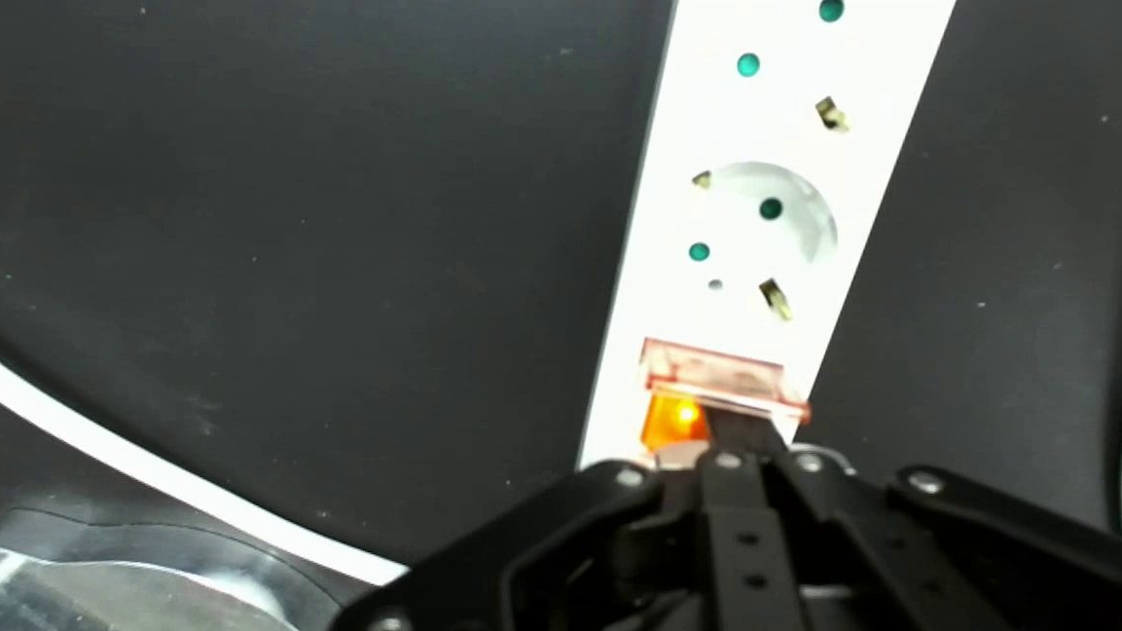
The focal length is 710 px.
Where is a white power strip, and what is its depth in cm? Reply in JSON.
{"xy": [763, 178], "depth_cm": 15.7}
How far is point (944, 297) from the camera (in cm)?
19.2
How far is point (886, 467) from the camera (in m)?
0.217
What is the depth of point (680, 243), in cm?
16.4
